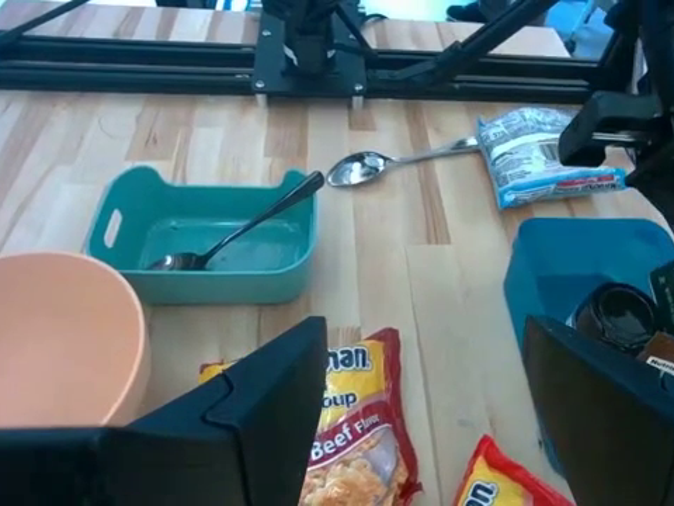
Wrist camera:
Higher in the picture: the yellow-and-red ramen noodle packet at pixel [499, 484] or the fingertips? The fingertips
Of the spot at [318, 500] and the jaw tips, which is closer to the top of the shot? The jaw tips
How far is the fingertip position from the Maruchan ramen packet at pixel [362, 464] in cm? Approx. 17.9 centimetres
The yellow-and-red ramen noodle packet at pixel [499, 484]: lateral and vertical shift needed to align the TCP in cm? 5.4 centimetres right; 16.4 centimetres down
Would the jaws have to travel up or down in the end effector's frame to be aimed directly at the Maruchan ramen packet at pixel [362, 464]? Down
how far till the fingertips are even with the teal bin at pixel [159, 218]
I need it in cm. Approx. 27.6 centimetres
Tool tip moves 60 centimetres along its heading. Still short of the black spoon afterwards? No
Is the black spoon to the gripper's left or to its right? Left
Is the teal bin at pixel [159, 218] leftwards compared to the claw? Yes
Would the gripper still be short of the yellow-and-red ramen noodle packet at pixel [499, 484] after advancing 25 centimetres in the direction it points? No
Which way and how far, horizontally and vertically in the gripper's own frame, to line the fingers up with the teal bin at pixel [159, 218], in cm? 20.9 centimetres left; 4.5 centimetres down
